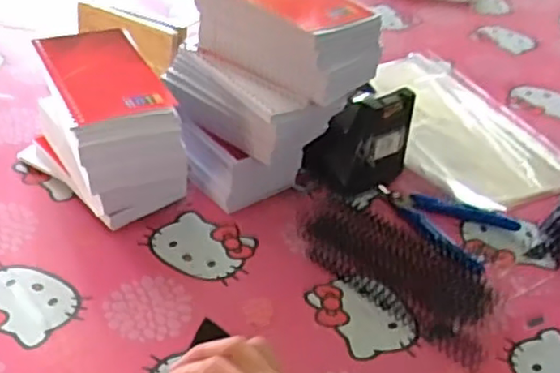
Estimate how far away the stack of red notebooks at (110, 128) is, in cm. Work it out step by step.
Edge pixels: (113, 28), (113, 229)
Actual size: about 17.2 cm
Apparent size = 229 - 28 = 201 px
Focal length: about 650 px
Distance = focal length * actual size / apparent size = 650 * 17.2 / 201 = 55.6 cm
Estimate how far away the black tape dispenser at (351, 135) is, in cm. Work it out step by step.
Edge pixels: (415, 93), (327, 187)
Actual size: about 12.0 cm
Apparent size = sqrt((415 - 327)^2 + (187 - 93)^2) = 129 px
Distance = focal length * actual size / apparent size = 650 * 12.0 / 129 = 60.5 cm
